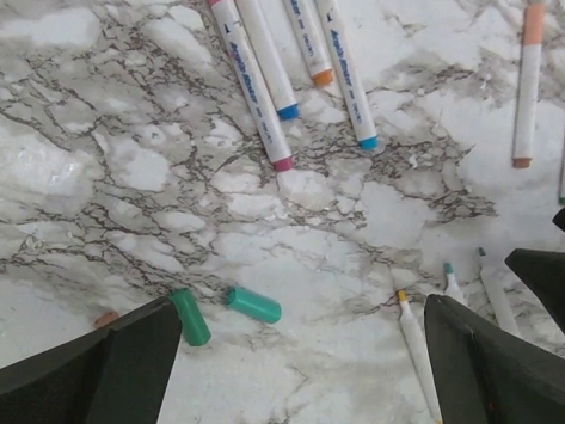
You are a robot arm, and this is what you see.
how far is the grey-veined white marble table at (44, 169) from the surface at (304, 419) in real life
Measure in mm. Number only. 202
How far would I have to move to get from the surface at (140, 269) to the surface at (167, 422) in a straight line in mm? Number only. 85
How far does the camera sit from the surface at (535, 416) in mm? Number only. 70
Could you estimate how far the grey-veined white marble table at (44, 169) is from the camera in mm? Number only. 227
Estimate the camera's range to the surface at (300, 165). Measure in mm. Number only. 280
